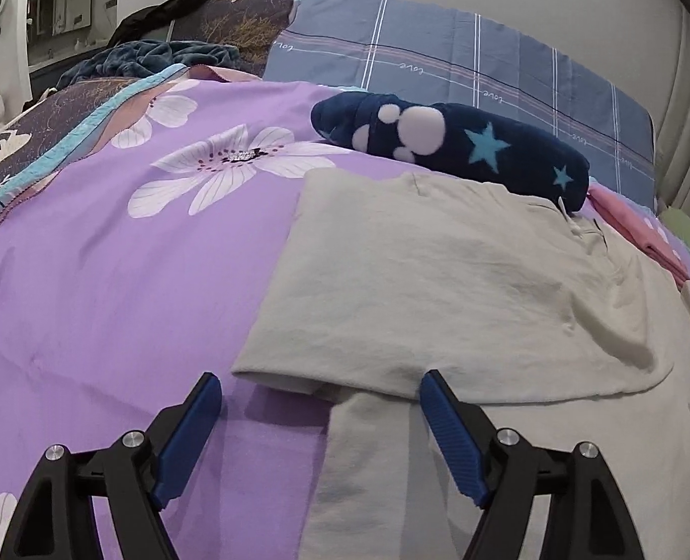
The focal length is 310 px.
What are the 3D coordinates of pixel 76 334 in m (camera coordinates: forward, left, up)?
(0.121, 0.148, -0.029)

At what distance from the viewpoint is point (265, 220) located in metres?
0.199

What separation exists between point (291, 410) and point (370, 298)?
0.194 feet

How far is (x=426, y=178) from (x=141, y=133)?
1.301 feet

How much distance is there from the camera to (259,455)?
0.315 feet

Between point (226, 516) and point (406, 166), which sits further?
point (406, 166)

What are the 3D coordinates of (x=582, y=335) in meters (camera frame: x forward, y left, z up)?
(0.158, -0.158, -0.034)

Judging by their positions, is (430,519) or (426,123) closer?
(430,519)

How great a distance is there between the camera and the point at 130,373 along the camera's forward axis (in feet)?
0.360

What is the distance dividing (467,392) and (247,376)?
0.293 ft

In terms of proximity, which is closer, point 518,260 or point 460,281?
point 460,281

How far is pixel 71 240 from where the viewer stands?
0.595ft

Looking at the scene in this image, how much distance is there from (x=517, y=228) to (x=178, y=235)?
26.5cm

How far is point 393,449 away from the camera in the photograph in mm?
96

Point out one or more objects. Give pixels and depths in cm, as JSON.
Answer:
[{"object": "blue plaid pillow", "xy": [452, 63], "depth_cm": 70.1}, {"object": "purple flowered bedsheet", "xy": [100, 279], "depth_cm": 15.6}, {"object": "cream T-shirt", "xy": [432, 289], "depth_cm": 15.5}]

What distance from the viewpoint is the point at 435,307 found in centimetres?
14.7

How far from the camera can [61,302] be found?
13.7 centimetres

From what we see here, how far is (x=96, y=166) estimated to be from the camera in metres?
0.270
